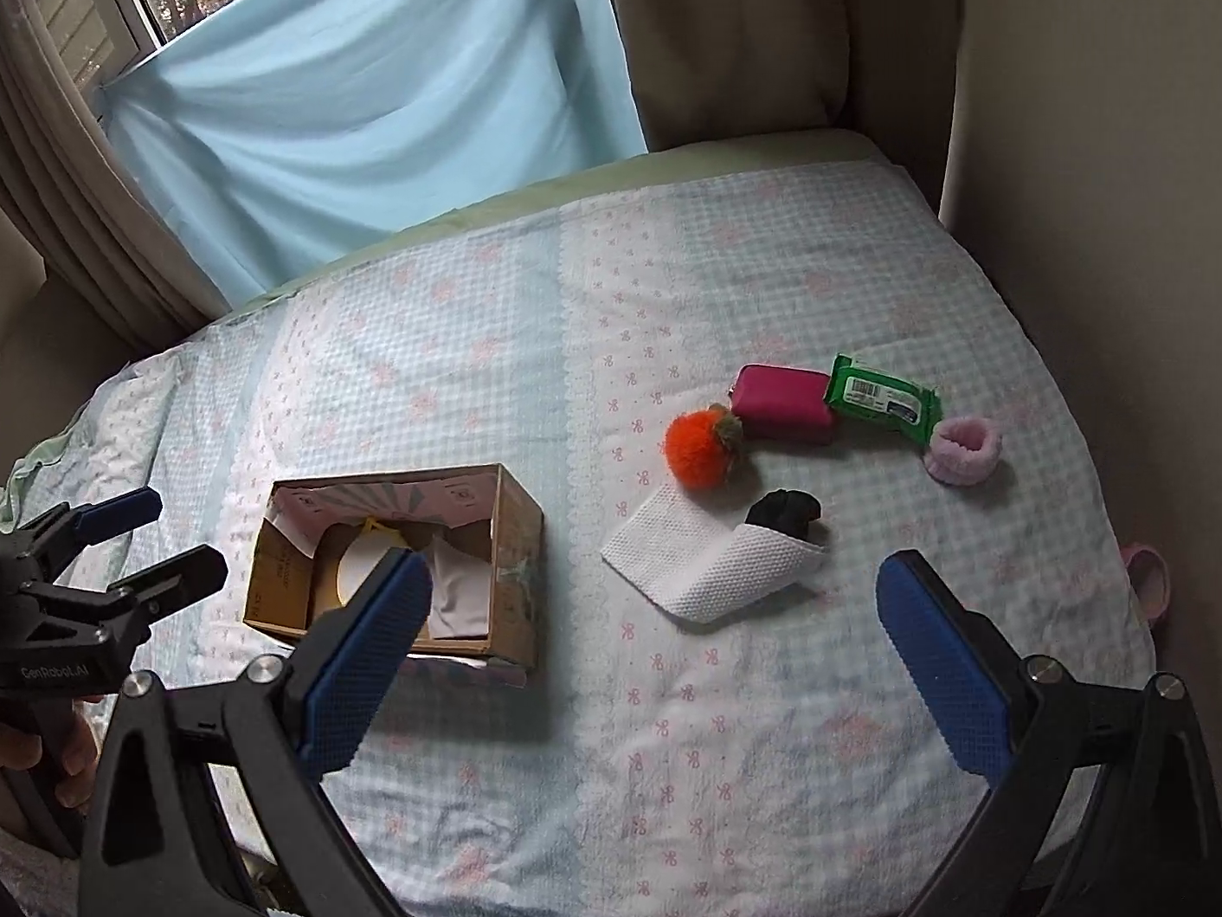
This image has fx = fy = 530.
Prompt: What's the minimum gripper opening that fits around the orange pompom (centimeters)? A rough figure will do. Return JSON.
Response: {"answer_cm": 6}

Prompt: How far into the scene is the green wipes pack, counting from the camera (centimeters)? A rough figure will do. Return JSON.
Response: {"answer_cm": 47}

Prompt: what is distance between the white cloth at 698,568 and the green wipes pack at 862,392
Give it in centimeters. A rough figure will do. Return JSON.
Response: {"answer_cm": 22}

